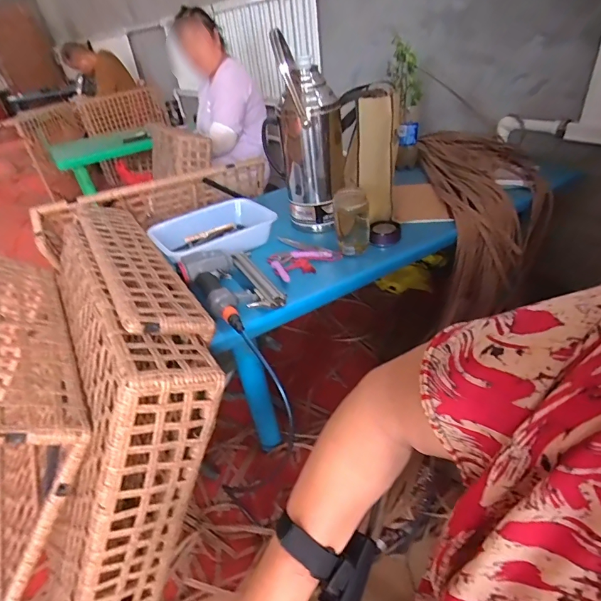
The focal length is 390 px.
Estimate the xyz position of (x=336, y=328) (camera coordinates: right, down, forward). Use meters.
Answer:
(0.144, 0.111, 1.573)

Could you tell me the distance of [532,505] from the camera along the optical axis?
196 millimetres

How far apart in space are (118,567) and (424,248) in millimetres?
880

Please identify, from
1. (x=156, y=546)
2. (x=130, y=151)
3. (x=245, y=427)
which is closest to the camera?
(x=156, y=546)

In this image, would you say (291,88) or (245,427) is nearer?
(291,88)

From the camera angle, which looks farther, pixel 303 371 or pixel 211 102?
pixel 211 102

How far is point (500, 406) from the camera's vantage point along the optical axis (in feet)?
0.74

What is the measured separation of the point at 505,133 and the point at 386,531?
1609 mm

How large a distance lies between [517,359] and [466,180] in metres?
1.19

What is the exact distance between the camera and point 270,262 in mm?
943

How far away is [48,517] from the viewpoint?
598 millimetres

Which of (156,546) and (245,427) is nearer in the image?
(156,546)

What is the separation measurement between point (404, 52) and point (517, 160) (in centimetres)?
57.3

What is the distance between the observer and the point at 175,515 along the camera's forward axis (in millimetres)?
613

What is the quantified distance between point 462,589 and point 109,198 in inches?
45.24

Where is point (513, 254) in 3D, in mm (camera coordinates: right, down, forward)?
(563, -122, 1043)

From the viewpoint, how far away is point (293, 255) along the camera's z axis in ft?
3.12

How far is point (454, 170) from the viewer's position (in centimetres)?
136.9

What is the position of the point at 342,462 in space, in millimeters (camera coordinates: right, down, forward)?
(39, 149, 365)

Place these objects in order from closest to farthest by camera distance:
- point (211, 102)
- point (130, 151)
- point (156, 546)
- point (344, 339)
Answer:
point (156, 546)
point (344, 339)
point (211, 102)
point (130, 151)

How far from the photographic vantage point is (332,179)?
1.09 meters

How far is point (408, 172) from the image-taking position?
156.1cm

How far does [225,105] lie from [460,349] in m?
1.96
